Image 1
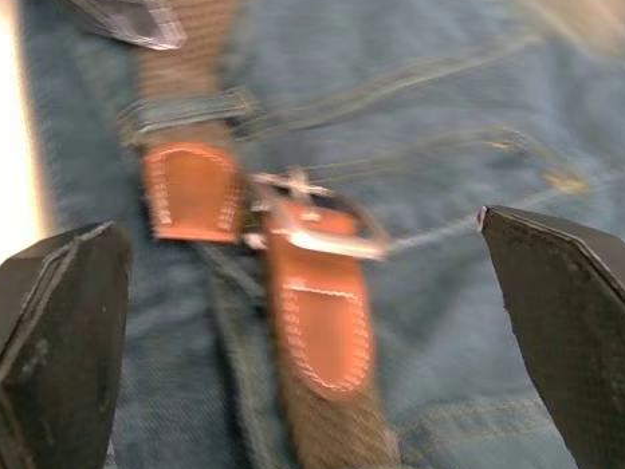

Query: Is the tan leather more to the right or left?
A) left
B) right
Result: A
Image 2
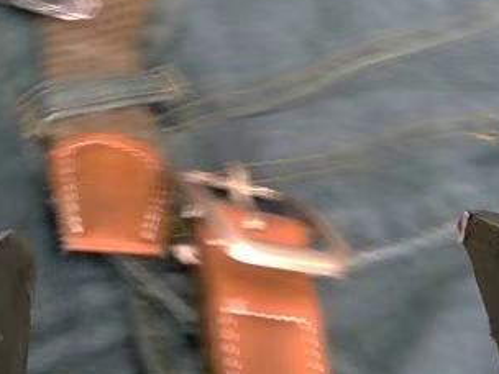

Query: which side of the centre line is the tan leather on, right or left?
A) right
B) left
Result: B
